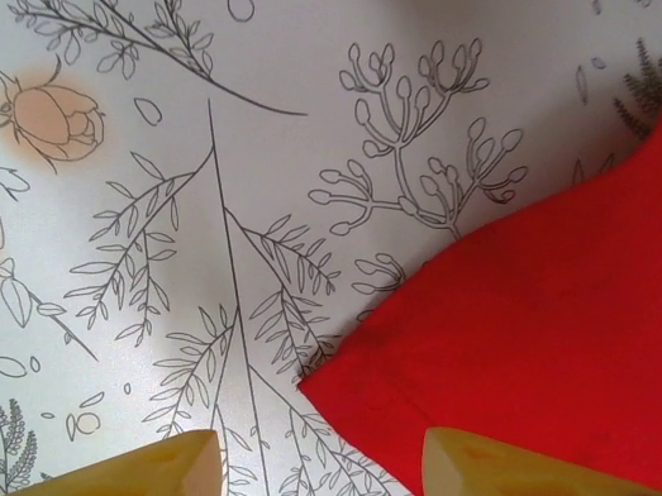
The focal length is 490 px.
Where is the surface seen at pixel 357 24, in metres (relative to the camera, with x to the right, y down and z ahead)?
(0.006, -0.050, 0.113)

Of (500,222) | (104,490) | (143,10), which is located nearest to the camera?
(104,490)

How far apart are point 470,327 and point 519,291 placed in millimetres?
16

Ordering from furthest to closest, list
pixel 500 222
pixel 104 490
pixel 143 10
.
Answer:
pixel 500 222
pixel 143 10
pixel 104 490

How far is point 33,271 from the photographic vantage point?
0.112m

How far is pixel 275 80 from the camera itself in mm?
112

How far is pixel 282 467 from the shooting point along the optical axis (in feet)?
0.429

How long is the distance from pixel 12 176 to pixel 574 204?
0.439ft

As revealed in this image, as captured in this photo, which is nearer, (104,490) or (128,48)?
(104,490)

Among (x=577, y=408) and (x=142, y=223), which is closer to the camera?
(x=142, y=223)

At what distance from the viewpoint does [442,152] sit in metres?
0.121

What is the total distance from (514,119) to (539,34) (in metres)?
0.020

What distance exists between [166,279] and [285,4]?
2.67 inches

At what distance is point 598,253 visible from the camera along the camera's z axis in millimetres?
130

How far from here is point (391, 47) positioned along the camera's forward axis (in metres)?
0.115

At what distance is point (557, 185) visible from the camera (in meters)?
0.127

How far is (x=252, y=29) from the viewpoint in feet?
0.359

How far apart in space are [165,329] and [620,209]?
119mm

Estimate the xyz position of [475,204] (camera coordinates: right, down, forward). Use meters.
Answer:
(0.036, -0.011, 0.125)

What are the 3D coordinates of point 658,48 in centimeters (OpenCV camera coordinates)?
(8.0, -4.8, 12.4)

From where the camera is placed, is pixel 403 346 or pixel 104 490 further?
pixel 403 346

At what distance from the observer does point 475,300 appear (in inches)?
5.08
